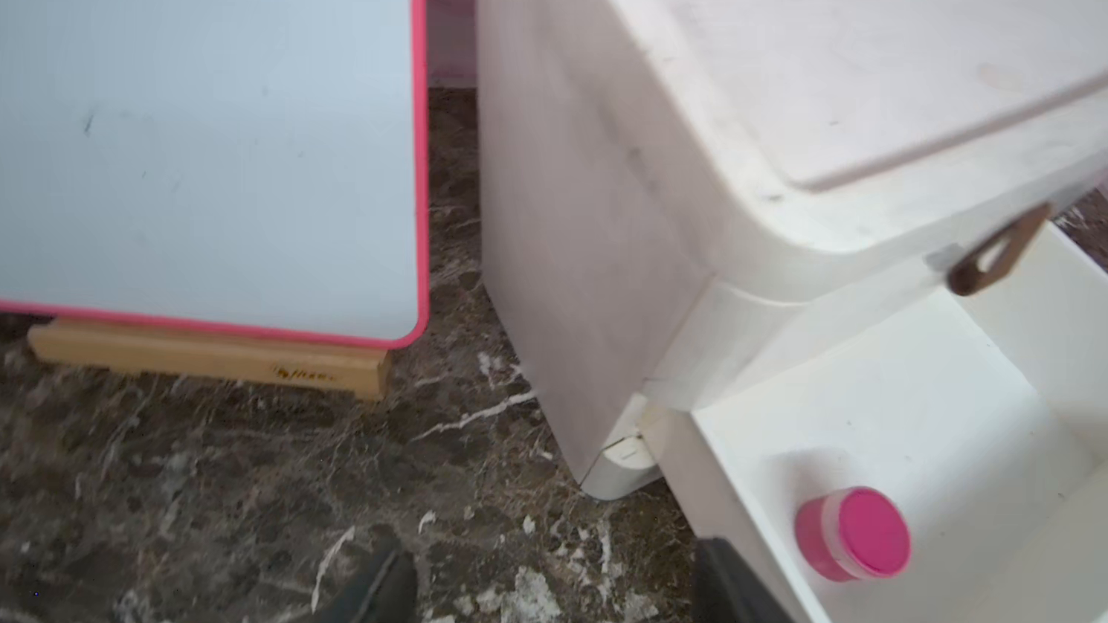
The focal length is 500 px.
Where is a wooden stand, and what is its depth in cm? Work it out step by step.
Location: (126, 348)
Edge pixels: (27, 338), (387, 376)
Size in the image = √((387 − 27)² + (376 − 338)²) = 362 px
Physical size ≈ 19.6 cm
Distance = focal length × physical size / size in the image = 500 × 19.6 / 362 = 27.1 cm
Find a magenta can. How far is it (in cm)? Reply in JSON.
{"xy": [850, 528], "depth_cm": 21.1}
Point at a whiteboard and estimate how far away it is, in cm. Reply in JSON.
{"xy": [141, 94], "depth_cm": 22.8}
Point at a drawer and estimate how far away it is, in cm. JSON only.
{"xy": [1073, 462], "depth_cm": 27.1}
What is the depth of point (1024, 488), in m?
0.261
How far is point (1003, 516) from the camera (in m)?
0.253
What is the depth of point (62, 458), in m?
0.298
